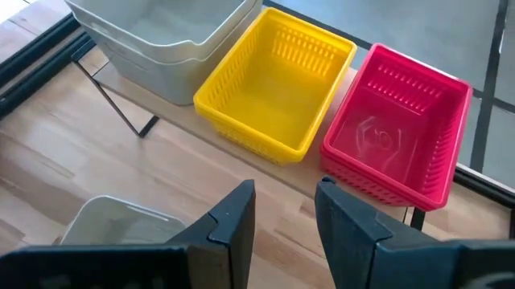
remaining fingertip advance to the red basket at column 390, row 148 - 7.4 inches
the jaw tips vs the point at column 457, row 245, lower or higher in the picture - higher
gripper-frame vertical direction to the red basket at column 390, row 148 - down
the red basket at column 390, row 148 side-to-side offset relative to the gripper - 5.5 inches to the right
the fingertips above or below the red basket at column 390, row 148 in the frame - below
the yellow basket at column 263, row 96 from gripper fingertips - 8.9 inches
